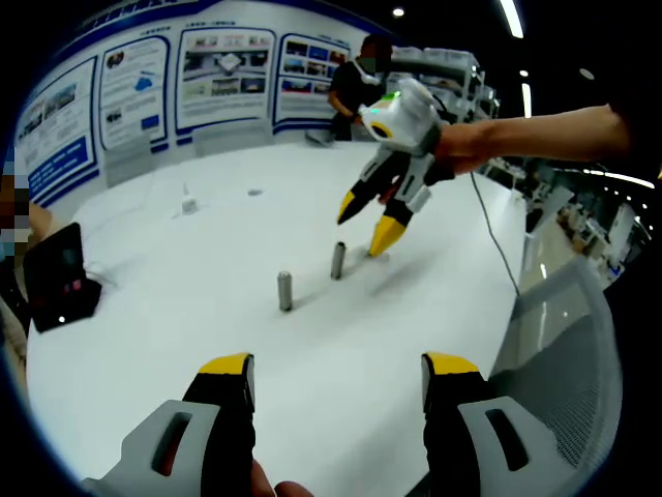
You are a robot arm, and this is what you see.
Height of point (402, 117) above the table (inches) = 8.7
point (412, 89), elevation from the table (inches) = 10.0
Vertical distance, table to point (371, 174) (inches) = 5.4
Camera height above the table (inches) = 8.6
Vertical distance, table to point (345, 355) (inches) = 0.0
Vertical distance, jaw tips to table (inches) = 4.0
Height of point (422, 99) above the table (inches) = 9.7
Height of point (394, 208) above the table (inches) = 4.9
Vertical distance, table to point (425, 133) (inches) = 8.3
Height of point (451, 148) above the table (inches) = 7.9
